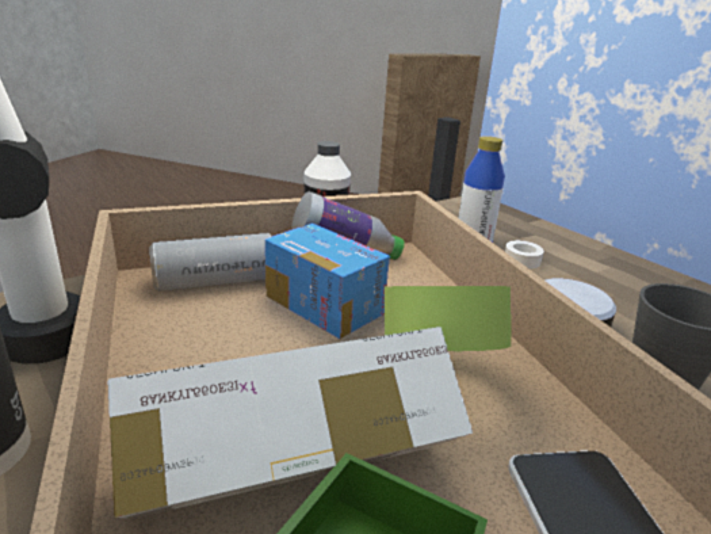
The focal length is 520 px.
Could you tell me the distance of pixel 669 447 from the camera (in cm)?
37.1

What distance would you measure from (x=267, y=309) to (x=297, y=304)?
0.036 m

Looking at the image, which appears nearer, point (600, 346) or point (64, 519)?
point (64, 519)

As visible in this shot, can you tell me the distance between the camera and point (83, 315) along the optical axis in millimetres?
395

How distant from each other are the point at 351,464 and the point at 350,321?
0.223 metres

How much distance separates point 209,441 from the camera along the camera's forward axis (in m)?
0.288

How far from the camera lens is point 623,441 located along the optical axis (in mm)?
410

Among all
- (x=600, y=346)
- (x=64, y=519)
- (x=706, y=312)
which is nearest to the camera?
(x=64, y=519)

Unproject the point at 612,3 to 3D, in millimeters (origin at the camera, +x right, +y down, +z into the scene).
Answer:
(345, -353, 698)

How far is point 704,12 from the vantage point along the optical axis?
0.617 metres

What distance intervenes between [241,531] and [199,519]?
2.9cm

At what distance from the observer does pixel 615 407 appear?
41.4cm

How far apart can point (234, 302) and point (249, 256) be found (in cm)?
5.3

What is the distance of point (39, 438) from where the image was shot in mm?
382

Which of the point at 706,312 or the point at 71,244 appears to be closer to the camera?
the point at 706,312

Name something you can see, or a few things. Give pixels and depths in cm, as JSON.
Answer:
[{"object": "box", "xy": [276, 418], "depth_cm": 30.2}, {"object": "can", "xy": [207, 262], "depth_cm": 56.1}, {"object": "bottle", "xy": [347, 224], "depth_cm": 61.7}]

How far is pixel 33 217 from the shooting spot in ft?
1.380

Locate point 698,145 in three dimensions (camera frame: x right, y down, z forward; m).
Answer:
(0.429, -0.152, 0.654)
